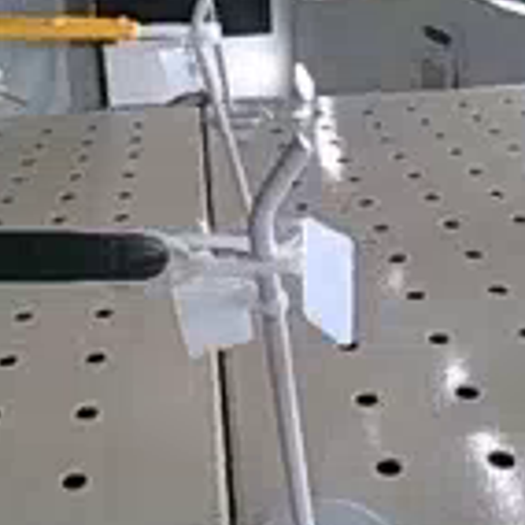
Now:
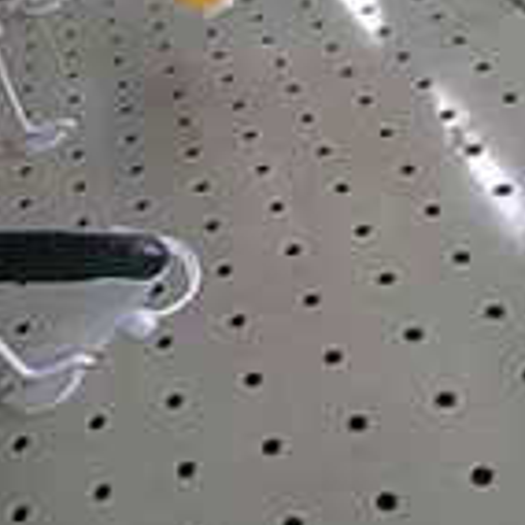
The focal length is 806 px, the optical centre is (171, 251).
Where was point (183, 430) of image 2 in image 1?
out of view
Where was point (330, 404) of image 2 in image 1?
out of view
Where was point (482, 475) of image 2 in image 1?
out of view
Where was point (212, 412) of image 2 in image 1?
out of view
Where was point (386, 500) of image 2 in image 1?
out of view
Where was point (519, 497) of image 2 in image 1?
out of view
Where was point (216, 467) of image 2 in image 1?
out of view
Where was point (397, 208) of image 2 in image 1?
out of view
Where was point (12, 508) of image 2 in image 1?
out of view
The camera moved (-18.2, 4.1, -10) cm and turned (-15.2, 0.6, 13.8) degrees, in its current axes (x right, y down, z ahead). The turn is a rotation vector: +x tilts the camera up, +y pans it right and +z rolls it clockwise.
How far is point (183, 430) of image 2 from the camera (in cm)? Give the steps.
Match in image 1: out of view, so can't triangulate
Depth by eye ≈ 28.0 cm
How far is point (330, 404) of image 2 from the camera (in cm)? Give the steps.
Match in image 1: out of view, so can't triangulate
Depth by eye ≈ 27.2 cm
